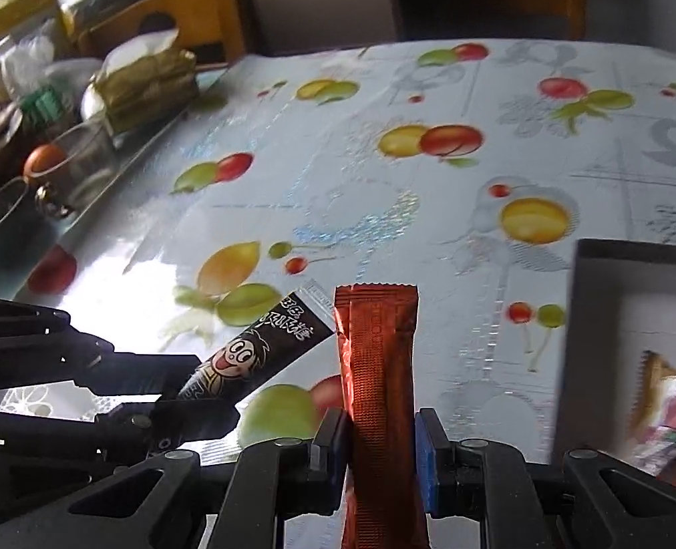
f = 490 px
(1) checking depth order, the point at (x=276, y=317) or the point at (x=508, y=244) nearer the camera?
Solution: the point at (x=276, y=317)
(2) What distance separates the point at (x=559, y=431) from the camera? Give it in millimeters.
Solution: 231mm
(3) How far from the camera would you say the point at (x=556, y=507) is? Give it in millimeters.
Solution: 76mm
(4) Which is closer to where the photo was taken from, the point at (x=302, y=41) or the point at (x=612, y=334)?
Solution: the point at (x=612, y=334)
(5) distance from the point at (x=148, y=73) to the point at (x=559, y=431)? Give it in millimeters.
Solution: 667mm
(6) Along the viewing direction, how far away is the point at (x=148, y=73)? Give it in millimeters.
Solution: 632mm
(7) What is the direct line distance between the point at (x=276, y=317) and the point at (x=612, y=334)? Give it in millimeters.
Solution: 197mm
